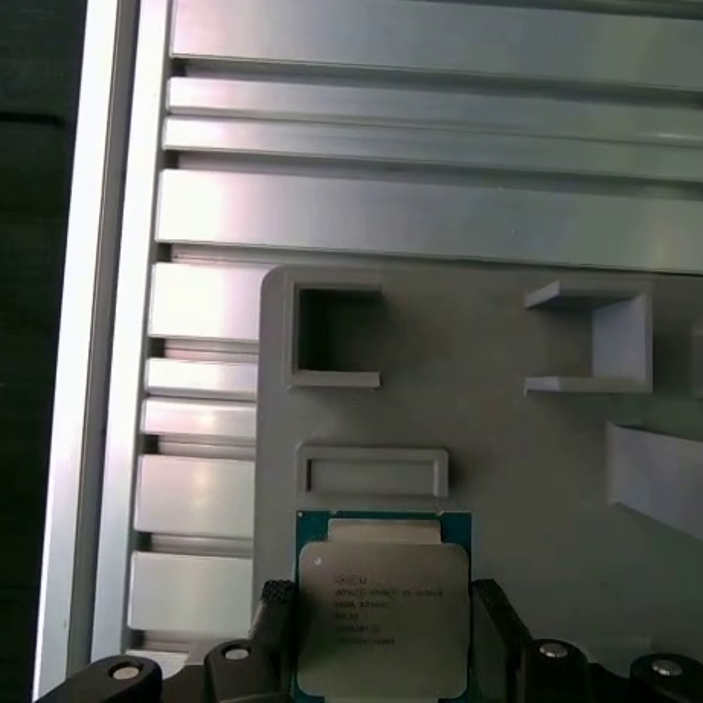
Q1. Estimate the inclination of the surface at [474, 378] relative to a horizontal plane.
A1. 0 deg.

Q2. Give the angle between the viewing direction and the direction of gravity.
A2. 2 deg.

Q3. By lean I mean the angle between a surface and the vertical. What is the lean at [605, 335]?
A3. 1 deg.

